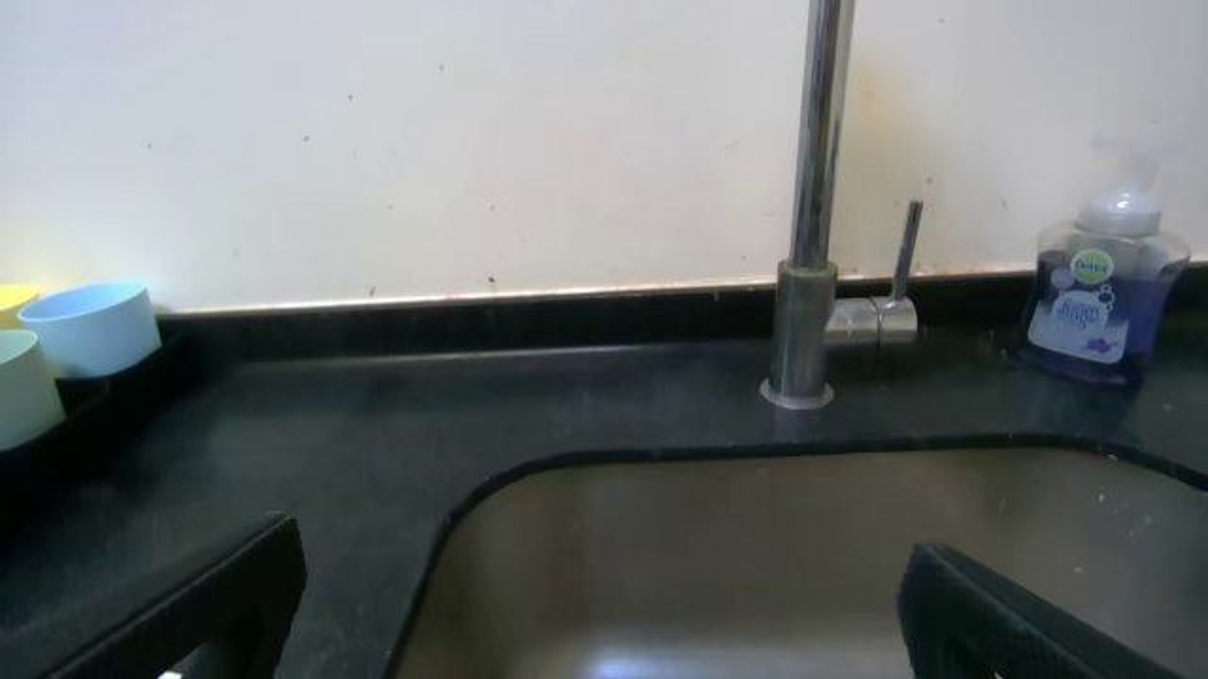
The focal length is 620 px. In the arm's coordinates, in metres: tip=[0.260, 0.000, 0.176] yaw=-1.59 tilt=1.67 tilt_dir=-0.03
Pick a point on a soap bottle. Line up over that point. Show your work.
Soap bottle: pixel (1107, 283)
Spot straight below the gripper: below the image
Error right in the image ~ 0.265 m
Error up in the image ~ 0.275 m
Image right, in the arm's axes = (cos(yaw), sin(yaw)) = (cos(-1.59), sin(-1.59)) = (-0.019, -1.000)
Image up, in the arm's axes = (-sin(yaw), cos(yaw)) = (1.000, -0.019)
Move = error right * image right + error up * image up = 0.265 * (-0.019, -1.000) + 0.275 * (1.000, -0.019) = (0.270, -0.270) m
Target = tip + move = (0.260, 0.000) + (0.270, -0.270) = (0.530, -0.270) m
Length of the move = sqrt(0.270**2 + (-0.270)**2) = 0.382 m
Already lined up (within 0.02 m)? 0.382 >= 0.02, so no
